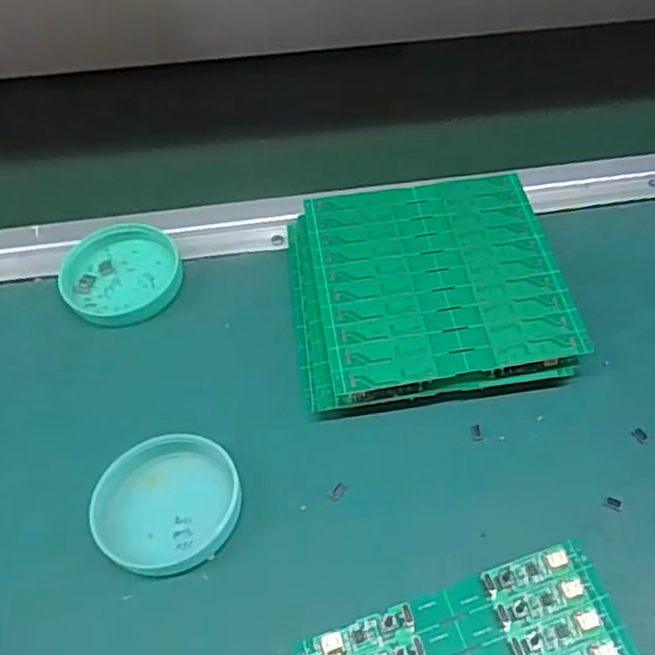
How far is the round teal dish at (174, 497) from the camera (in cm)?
31.3
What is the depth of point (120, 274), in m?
0.386
